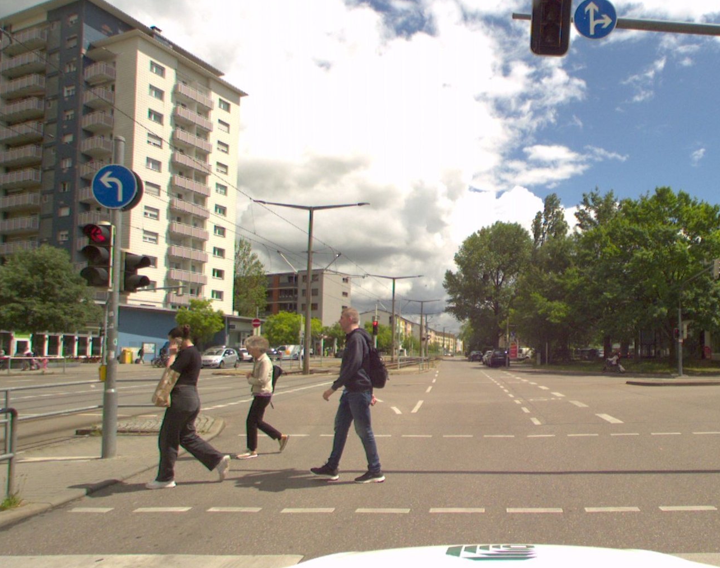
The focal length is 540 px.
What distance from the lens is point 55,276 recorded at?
47.5 m

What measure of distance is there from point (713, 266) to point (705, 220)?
632 centimetres

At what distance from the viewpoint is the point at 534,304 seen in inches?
1819

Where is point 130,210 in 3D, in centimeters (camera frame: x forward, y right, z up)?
(846, -295, 94)

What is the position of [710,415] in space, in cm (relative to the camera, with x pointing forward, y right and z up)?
(953, 707, -258)

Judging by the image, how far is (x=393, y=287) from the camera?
203 feet

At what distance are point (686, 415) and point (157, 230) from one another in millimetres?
67284

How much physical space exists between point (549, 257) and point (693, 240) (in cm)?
1921

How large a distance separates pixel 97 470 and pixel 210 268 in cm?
7025

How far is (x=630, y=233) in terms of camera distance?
3218 cm

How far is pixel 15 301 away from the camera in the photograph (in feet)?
151

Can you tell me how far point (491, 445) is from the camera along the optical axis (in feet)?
25.4

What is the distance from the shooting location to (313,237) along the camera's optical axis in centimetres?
3324

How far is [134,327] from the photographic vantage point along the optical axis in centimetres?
6289

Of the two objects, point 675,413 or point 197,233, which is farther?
point 197,233

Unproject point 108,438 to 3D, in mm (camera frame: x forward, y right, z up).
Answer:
(9774, -3890, -2528)

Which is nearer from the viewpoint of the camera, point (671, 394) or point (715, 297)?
point (671, 394)

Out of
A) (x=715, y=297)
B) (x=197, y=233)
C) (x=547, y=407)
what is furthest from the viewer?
(x=197, y=233)

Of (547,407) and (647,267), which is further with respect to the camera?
(647,267)

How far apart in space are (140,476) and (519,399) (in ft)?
33.7

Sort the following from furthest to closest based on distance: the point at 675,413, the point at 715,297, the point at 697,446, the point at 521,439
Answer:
the point at 715,297 > the point at 675,413 > the point at 521,439 > the point at 697,446

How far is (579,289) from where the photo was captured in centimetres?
4084

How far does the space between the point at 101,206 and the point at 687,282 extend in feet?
101
